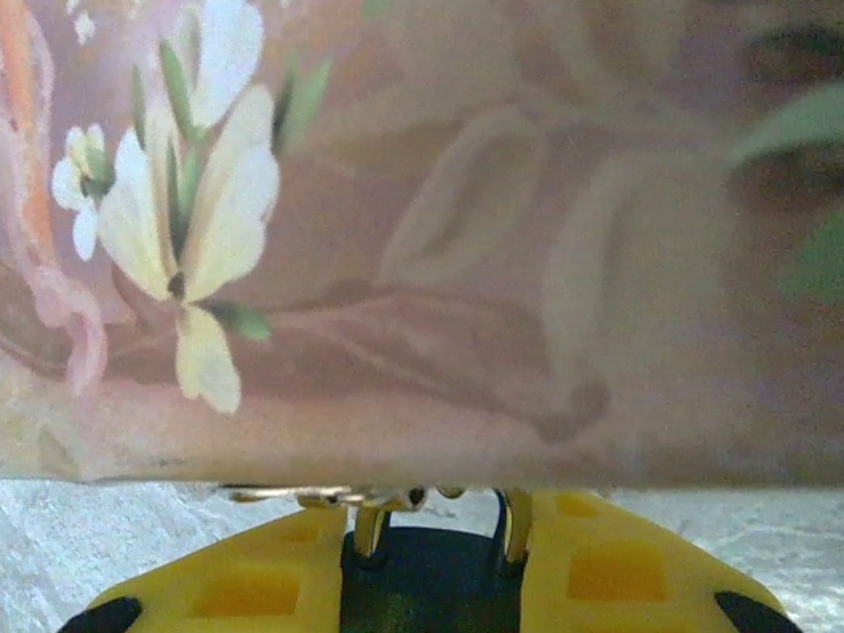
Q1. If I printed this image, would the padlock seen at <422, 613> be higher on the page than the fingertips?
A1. no

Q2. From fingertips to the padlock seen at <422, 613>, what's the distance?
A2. 2.7 cm

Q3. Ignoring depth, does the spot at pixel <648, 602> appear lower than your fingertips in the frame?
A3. yes

